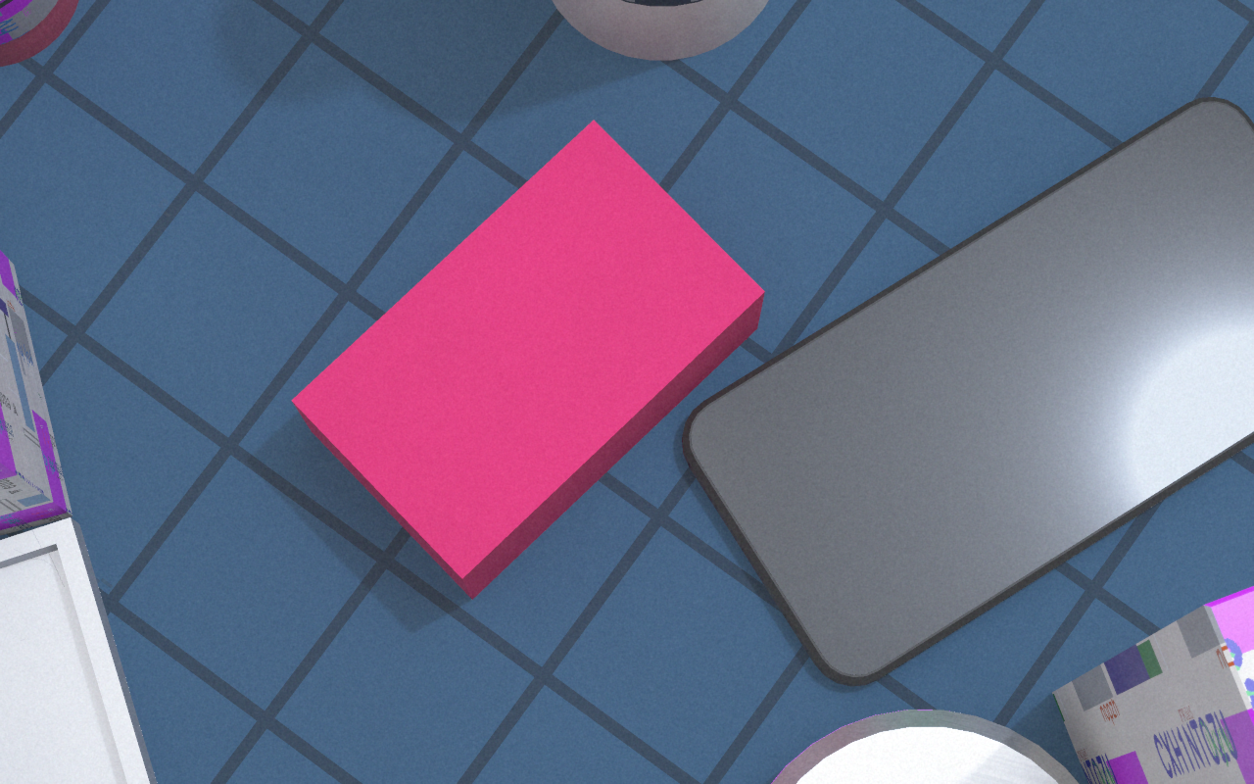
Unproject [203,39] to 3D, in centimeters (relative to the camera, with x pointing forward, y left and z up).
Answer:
(67.3, 10.1, 8.4)

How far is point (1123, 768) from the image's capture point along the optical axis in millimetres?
592

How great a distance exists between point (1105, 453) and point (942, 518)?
40 mm

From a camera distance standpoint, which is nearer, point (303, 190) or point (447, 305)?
point (447, 305)

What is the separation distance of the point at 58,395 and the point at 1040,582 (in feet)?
0.76

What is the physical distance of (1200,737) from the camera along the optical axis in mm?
509

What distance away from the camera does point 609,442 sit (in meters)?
0.62

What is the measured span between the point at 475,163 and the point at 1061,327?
0.14m

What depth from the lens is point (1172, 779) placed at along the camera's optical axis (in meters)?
0.55

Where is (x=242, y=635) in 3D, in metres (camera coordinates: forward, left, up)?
(0.646, 0.088, -0.056)

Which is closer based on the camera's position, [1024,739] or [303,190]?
[1024,739]

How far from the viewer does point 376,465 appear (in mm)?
614

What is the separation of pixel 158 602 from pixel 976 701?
188 mm

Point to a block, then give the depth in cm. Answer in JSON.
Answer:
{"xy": [532, 359], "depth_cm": 61.8}

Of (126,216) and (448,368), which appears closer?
(448,368)

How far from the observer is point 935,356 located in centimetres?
64.9

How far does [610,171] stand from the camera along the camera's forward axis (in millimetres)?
626

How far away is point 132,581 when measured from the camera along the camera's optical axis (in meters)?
0.65
